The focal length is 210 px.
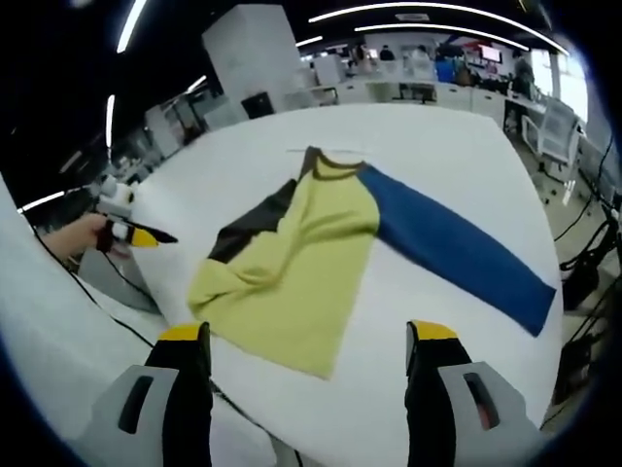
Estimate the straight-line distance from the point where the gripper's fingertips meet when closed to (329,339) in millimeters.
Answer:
104

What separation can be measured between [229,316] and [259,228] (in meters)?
0.171

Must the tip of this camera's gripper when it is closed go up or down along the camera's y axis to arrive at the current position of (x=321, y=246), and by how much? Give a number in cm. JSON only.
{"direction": "up", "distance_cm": 3.7}

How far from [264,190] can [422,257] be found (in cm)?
37.9

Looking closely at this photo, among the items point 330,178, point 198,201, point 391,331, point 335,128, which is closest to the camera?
point 391,331

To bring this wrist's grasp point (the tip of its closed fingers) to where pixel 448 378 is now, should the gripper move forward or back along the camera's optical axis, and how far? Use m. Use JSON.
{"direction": "back", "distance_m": 0.078}

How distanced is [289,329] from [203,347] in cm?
16.4

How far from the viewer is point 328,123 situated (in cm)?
75.3

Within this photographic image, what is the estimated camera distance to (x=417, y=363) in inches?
2.61

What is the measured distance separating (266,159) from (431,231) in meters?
0.551

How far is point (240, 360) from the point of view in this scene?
21.5 centimetres

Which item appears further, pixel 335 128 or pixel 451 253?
pixel 335 128

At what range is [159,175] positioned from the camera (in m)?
1.219

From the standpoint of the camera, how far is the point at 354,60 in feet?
10.333

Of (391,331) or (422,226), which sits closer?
(391,331)

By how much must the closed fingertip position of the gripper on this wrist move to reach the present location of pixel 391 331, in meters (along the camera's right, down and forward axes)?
(0.080, 0.051, 0.069)

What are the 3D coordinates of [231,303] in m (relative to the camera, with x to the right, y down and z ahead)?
(-0.112, 0.100, 0.276)

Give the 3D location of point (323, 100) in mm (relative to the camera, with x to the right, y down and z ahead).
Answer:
(209, -1863, 2437)

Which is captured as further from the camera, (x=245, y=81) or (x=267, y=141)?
(x=245, y=81)

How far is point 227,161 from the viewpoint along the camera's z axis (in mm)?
764

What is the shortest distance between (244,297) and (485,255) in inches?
13.82

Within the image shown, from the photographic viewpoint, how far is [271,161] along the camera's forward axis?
614 mm

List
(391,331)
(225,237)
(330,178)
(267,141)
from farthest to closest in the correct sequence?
(267,141) > (330,178) > (225,237) > (391,331)

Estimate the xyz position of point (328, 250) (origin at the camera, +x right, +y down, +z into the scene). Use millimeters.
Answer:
(30, 23, 301)

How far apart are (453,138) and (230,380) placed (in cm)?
74.6

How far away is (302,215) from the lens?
13.62 inches

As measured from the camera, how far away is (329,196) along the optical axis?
388 millimetres
